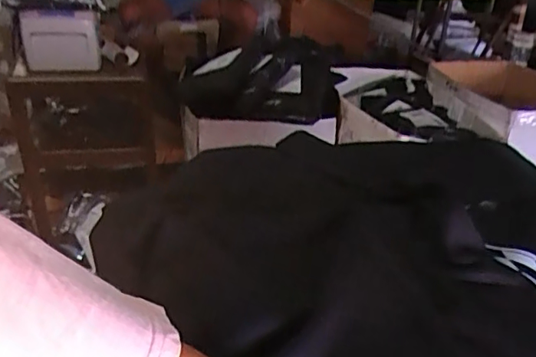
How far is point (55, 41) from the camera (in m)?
1.444
